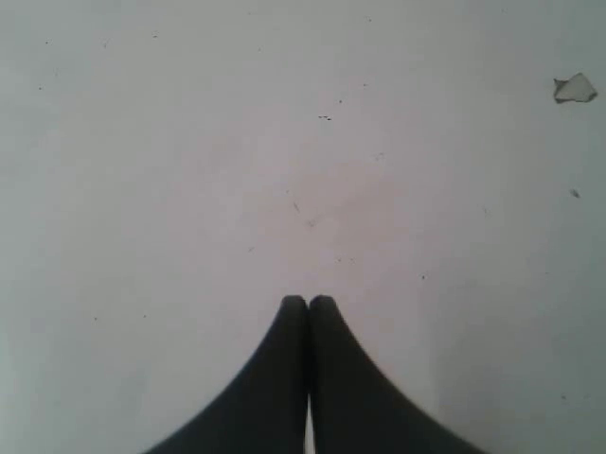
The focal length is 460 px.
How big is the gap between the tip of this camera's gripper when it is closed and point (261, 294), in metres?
0.11

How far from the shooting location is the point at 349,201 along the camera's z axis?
24.2cm

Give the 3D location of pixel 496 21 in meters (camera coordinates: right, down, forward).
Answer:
(0.118, -0.113, 0.288)

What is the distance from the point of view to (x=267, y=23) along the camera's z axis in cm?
36.0

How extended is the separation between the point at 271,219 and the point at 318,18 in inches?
6.90

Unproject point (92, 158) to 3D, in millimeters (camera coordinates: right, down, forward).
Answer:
(-148, -33, 330)

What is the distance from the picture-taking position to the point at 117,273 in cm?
26.4

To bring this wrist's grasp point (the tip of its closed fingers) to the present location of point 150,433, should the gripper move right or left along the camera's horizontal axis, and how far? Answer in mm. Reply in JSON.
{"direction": "left", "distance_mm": 69}

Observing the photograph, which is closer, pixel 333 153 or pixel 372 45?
pixel 333 153

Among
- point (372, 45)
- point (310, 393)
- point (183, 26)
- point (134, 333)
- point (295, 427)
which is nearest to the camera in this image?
point (295, 427)

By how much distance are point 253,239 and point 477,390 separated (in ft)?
0.41

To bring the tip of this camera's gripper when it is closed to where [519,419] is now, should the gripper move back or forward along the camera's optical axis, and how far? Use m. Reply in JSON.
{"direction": "forward", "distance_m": 0.049}

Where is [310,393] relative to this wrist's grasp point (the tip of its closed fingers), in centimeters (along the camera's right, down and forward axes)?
(0.0, 0.7, -2.4)

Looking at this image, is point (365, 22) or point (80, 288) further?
point (365, 22)

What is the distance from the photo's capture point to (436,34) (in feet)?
0.97

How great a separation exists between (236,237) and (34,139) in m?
0.21

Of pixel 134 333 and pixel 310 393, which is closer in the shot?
pixel 310 393

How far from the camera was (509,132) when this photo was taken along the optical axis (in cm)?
23.6

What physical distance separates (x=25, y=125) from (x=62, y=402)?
0.798 feet

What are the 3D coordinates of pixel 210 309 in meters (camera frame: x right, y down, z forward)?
(-0.046, 0.052, 0.232)

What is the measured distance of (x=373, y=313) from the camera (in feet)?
0.67

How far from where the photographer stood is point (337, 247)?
9.01 inches

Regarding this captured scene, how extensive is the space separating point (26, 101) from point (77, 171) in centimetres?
12.3

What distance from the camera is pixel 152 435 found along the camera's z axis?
0.21 m

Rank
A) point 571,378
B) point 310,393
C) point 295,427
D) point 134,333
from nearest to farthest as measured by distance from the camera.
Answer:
1. point 295,427
2. point 310,393
3. point 571,378
4. point 134,333

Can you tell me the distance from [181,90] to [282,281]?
187 mm

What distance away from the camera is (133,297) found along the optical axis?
9.88 inches
